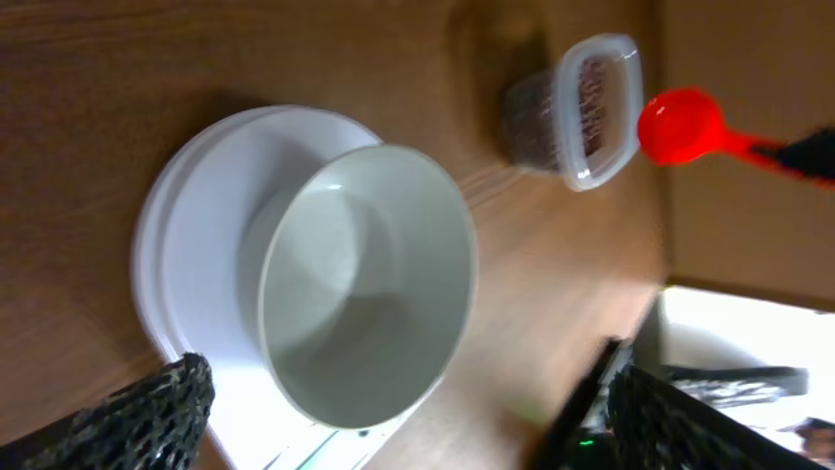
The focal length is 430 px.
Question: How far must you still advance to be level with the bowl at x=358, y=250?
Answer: Something like 4.9 in.

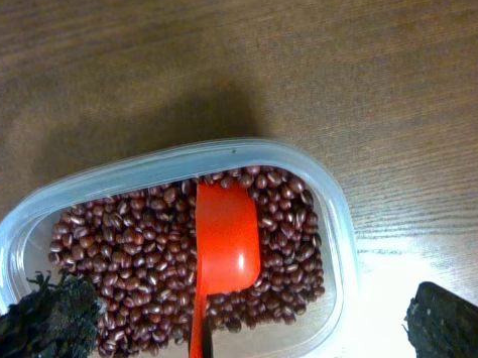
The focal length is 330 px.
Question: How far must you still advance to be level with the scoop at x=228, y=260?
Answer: Something like 1.9 in.

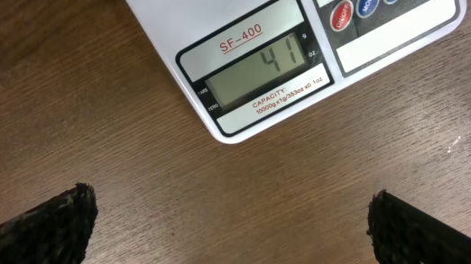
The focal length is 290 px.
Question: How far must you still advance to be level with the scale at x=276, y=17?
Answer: Something like 3.1 in.

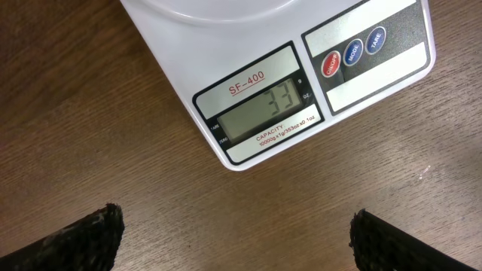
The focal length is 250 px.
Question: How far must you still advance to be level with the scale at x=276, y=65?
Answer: Something like 3.1 in.

